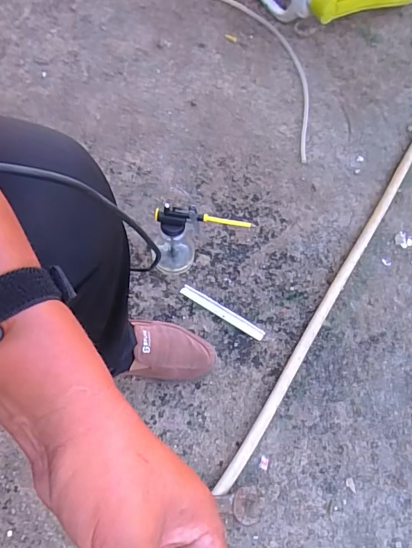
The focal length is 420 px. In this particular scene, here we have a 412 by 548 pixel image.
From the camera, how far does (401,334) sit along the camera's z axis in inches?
29.05

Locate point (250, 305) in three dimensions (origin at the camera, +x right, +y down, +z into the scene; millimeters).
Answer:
(83, 65, 778)

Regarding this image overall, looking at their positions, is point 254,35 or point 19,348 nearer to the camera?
point 19,348

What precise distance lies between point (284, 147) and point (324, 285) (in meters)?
0.329

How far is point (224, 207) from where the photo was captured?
0.889 m

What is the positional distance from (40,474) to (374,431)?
60.8 centimetres

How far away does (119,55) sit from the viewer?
3.698ft

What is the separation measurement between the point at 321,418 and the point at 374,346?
0.167 m

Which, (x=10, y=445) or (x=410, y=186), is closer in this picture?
(x=10, y=445)

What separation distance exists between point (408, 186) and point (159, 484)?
853mm

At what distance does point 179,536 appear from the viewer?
7.20 inches

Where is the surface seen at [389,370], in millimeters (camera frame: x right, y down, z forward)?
(322, 175, 711)

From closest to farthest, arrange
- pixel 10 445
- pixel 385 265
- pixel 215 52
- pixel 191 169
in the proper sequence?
pixel 10 445 → pixel 385 265 → pixel 191 169 → pixel 215 52

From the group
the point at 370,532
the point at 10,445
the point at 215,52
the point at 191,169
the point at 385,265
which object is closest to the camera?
the point at 370,532

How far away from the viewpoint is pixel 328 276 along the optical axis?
79.6 centimetres

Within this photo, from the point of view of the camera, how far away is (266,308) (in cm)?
77.2

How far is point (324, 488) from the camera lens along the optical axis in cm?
61.7

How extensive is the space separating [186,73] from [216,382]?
0.746 m

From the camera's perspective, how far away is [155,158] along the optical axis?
0.955 meters

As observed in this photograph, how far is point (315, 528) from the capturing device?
0.587 metres

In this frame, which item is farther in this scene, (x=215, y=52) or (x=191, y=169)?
(x=215, y=52)

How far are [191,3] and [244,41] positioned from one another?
0.203 m

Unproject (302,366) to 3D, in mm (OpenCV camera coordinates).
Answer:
(170, 168, 716)
